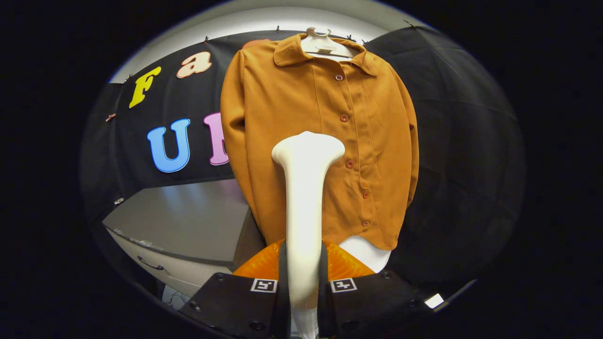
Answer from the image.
Work out how far the white garment steamer at (305, 197) is from the grey cabinet at (188, 221). I need it in millimetres.
=> 237
How far back from the lens is the orange-brown button-up shirt at (301, 94)? I need it in millimetres.
=> 249
What's the camera's distance to the grey cabinet at (188, 221)? I need it in millimetres.
=> 210
how far away is point (232, 181) from the camera in this shot
I need it in millimetres.
=> 401
500 millimeters — is point (289, 102) closer than that to the camera?
=> yes
Out of point (280, 218) and the white form at (367, 252), which one is the farther away?
=> white form at (367, 252)
I want to know how far the white garment steamer at (305, 197) is from the camera. I need it in millimetres.
=> 131
is point (220, 189) closer than 700 millimeters to the camera
=> yes
